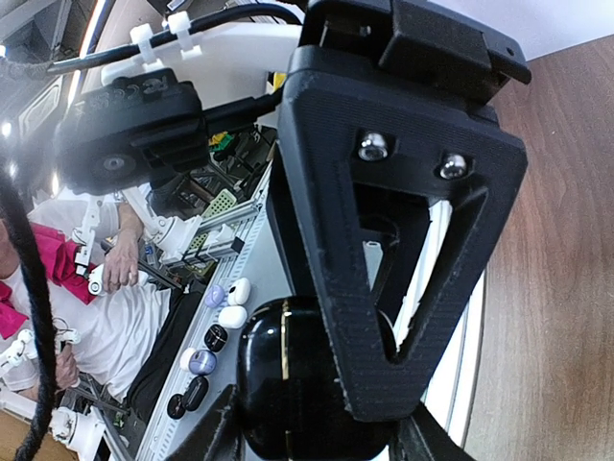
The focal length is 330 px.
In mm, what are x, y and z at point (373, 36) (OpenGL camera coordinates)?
(15, 45, -66)

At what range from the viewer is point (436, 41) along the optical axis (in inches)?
2.40

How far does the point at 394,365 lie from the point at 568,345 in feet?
0.786

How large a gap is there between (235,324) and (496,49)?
0.522 m

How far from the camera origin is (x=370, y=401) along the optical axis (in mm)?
68

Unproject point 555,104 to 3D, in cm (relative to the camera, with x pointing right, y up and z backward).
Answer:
(33.3, 16.9, -33.4)

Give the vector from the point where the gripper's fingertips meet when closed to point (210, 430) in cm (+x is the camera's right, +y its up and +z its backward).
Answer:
(-2.5, 0.7, 2.8)

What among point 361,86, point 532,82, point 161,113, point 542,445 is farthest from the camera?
point 532,82

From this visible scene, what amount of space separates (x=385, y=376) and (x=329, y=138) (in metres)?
0.053

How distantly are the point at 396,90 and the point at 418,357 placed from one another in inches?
2.38

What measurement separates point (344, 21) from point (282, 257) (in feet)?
0.258

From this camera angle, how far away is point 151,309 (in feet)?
2.657

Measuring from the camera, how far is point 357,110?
62 mm

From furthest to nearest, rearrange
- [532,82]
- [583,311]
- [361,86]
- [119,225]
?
[119,225] > [532,82] > [583,311] > [361,86]

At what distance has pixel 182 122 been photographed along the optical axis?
8.8cm

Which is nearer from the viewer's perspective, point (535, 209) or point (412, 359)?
point (412, 359)

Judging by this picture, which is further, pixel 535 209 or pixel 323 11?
pixel 535 209

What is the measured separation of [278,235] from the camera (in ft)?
0.373

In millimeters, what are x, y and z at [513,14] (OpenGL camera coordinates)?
(348, 368, -401)

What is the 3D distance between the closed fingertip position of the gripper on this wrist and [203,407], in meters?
0.463

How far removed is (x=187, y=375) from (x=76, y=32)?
434.9 cm

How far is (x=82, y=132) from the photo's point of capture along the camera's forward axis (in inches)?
3.01

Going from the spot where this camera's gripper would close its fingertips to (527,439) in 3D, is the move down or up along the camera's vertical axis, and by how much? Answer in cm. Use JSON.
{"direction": "down", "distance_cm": 10.8}

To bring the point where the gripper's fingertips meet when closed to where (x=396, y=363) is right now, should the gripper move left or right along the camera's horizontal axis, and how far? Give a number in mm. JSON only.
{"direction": "right", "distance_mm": 18}

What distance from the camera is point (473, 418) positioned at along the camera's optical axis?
8.60 inches

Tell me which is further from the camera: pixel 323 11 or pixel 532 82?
pixel 532 82

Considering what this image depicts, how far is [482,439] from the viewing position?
0.202 metres
